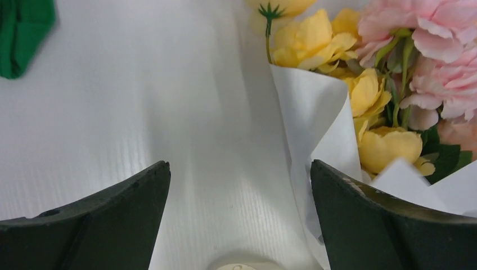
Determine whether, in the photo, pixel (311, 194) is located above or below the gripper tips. Below.
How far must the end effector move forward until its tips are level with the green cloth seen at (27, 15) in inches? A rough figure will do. 4 inches.
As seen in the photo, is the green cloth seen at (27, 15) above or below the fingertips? Above.
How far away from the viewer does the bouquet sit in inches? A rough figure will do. 6 inches.
